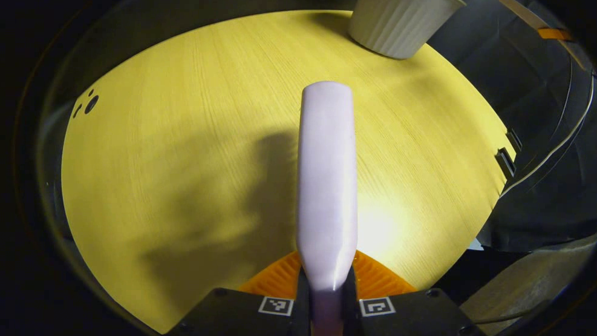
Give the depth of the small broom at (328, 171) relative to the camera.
About 0.099 m from the camera.
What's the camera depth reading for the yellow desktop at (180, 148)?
It's about 0.192 m away.
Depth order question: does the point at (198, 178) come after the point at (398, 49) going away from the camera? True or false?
false
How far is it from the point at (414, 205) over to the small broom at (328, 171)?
Estimated: 0.166 m.
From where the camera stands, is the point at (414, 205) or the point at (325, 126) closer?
The point at (325, 126), I think.
